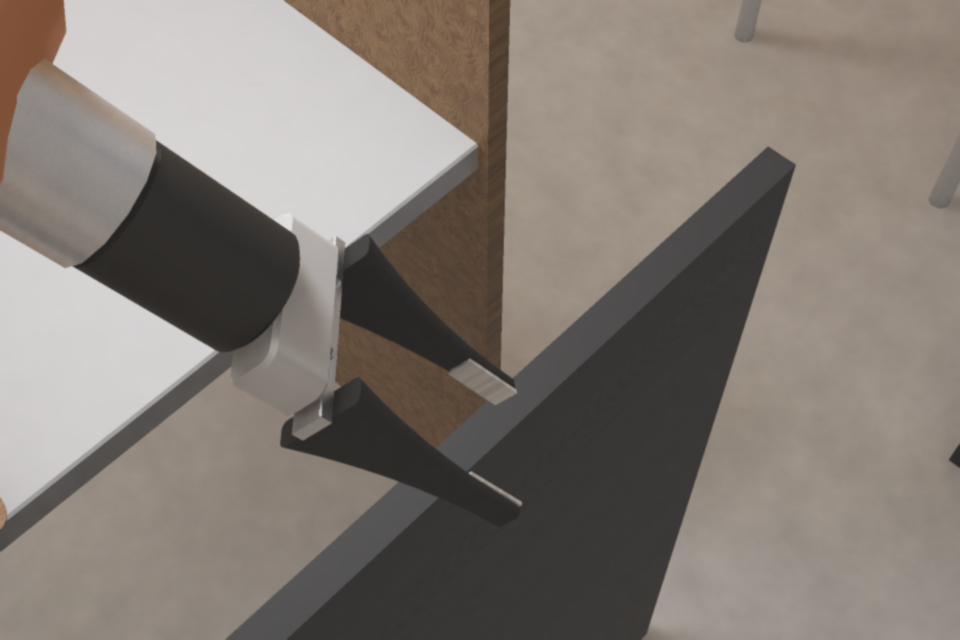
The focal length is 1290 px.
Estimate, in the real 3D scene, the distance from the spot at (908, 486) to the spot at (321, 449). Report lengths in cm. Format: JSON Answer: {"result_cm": 117}
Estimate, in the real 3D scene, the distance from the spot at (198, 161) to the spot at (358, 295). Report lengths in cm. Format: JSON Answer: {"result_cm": 47}
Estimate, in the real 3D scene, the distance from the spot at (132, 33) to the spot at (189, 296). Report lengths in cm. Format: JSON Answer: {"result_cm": 64}
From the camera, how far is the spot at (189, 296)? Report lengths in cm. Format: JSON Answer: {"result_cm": 43}
